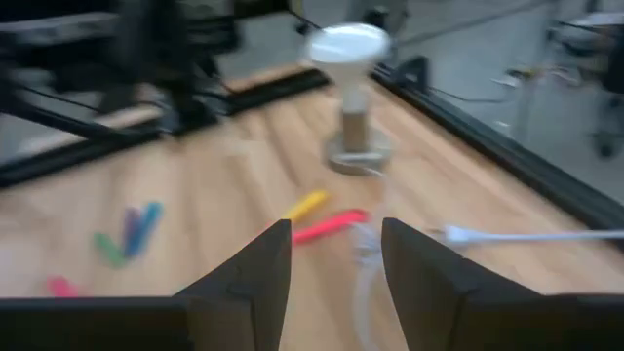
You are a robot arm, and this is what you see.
| the pink marker at (x=61, y=288) sideways distance from gripper (millimeters; count right as positive) | -295 |
| the blue marker at (x=137, y=242) sideways distance from gripper (millimeters; positive means right) | -232 |
| gripper advance needed to reach the blue marker at (x=137, y=242) (millimeters) | 253 |
